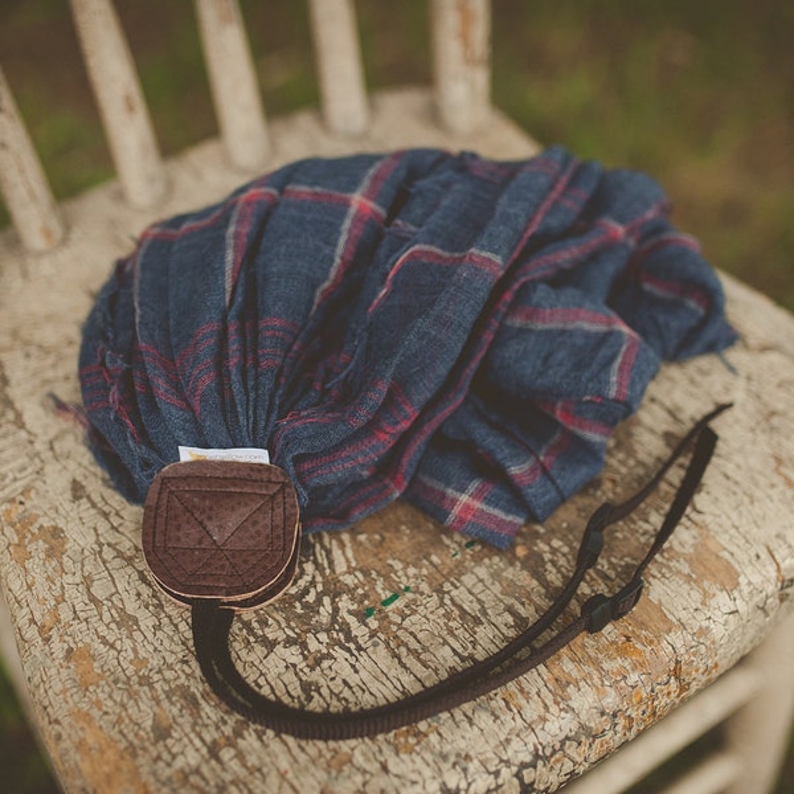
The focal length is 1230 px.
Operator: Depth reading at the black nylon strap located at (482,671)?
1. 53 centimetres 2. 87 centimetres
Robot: 1.
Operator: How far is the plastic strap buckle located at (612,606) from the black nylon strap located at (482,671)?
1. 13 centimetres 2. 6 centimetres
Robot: 2.
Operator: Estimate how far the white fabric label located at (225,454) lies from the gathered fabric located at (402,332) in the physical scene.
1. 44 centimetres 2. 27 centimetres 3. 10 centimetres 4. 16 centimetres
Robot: 3.
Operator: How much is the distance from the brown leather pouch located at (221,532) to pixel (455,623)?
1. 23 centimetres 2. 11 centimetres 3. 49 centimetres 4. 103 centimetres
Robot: 2.
